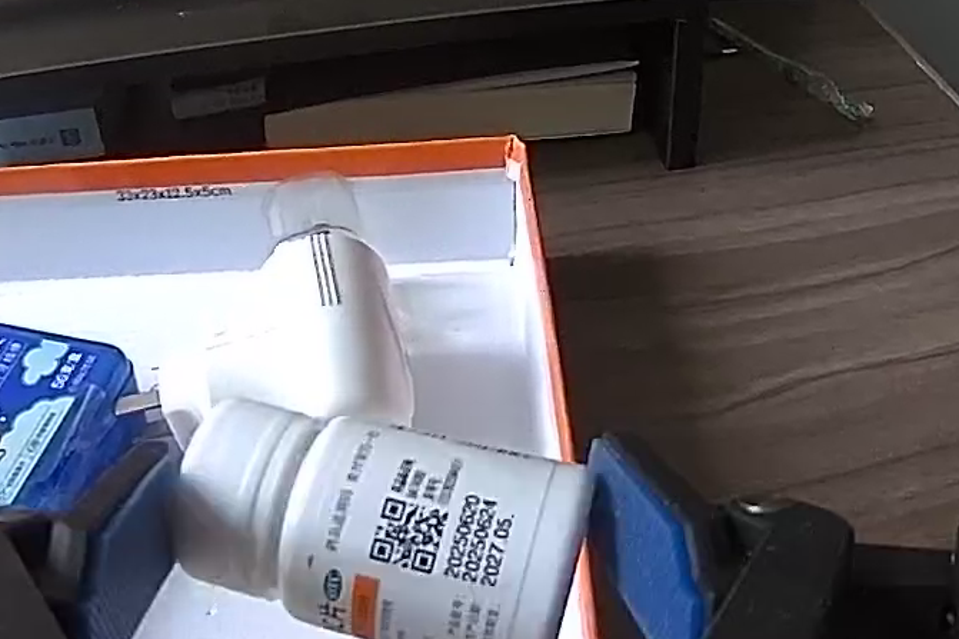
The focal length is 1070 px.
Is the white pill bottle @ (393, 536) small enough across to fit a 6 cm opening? Yes
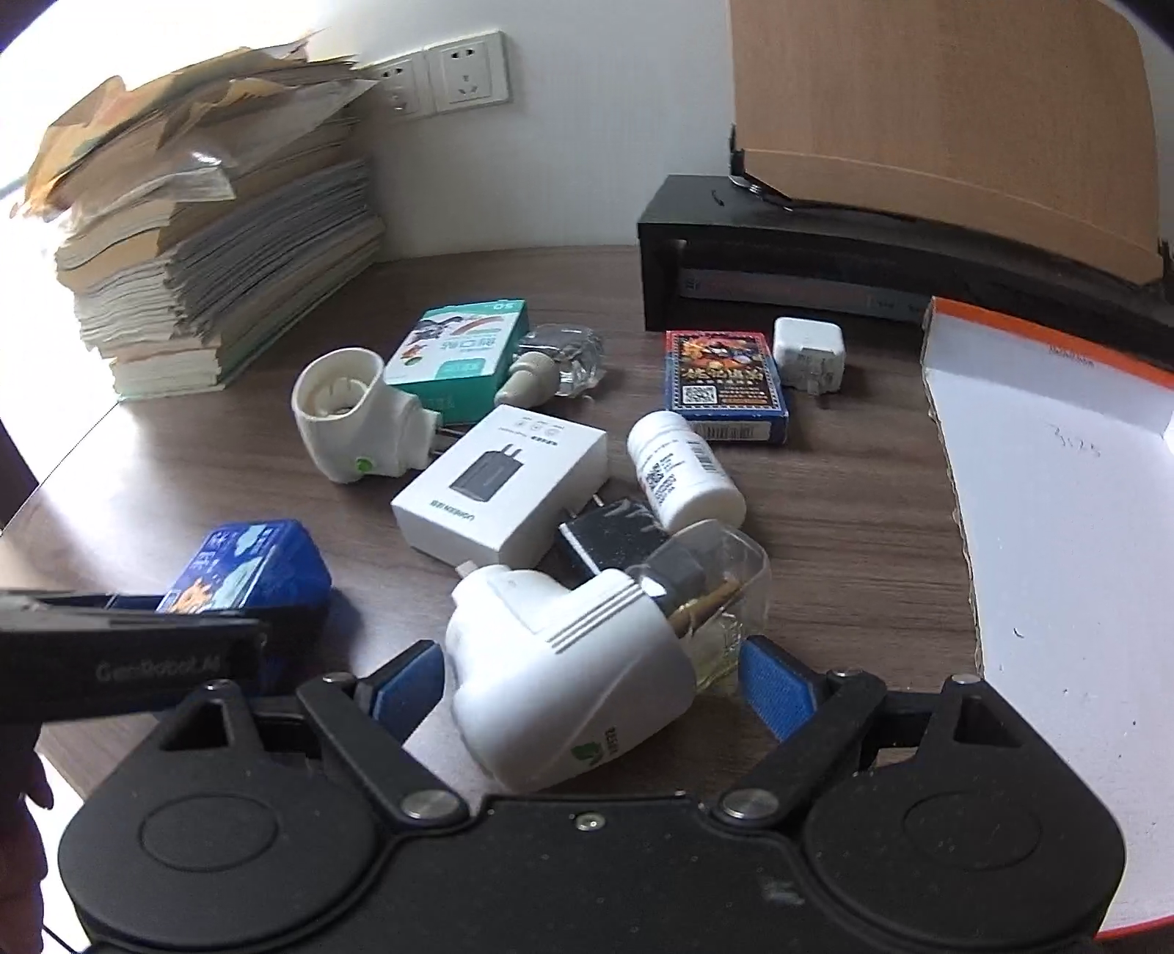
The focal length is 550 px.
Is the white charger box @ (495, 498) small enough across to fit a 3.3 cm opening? No
